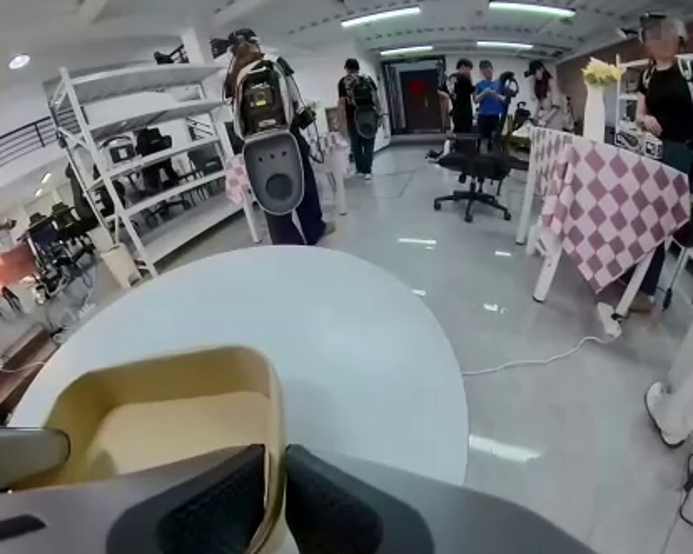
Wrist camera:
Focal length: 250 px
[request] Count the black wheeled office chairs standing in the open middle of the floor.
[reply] One chair
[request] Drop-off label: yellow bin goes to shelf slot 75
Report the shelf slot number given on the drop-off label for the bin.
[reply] The label gives shelf slot 75.
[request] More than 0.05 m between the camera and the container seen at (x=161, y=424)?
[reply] Yes
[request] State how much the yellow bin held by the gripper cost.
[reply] The photo can't show what the yellow bin cost, so I can't tell.
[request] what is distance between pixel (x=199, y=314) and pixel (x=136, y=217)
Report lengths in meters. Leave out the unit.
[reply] 3.84
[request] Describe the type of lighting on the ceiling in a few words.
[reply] Bright white overhead lights
